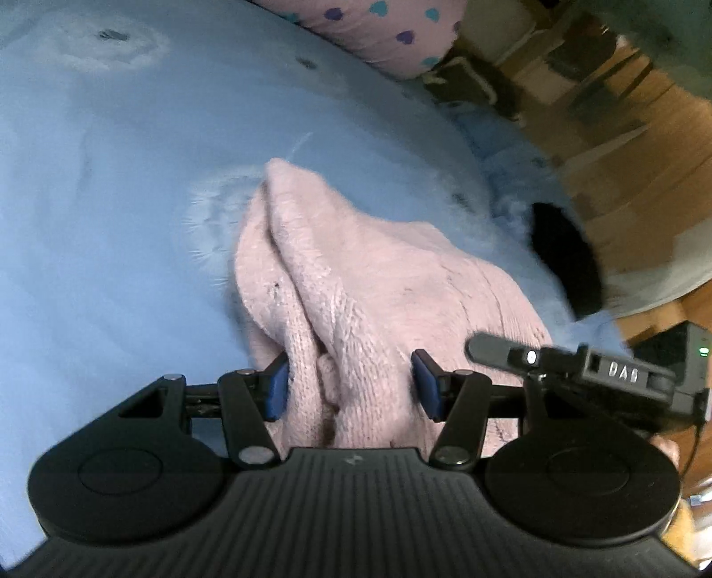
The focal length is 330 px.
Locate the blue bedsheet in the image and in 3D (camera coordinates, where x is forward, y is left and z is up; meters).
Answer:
(111, 187), at (0.174, 0.167, 0.063)

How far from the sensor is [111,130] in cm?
19.2

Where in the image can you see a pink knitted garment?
[356,284]

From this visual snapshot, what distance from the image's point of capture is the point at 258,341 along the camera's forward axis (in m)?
0.18

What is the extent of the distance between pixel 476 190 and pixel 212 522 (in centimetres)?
69.0

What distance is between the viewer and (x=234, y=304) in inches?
7.44

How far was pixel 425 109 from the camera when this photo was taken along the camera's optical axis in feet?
2.68

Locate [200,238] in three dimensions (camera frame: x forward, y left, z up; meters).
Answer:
(0.202, 0.104, 0.028)

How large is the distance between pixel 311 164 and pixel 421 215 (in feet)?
0.52

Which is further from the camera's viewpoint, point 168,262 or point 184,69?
point 184,69

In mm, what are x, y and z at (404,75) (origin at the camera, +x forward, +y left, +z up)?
(790, -129, 568)

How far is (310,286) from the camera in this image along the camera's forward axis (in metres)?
0.15

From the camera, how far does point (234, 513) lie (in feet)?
0.14

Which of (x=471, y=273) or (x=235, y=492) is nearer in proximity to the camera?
(x=235, y=492)

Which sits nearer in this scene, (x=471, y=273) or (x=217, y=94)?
(x=471, y=273)

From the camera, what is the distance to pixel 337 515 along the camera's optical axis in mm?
45

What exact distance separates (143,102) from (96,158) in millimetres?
93

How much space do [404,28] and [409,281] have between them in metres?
0.76

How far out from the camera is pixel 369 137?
45.9 cm
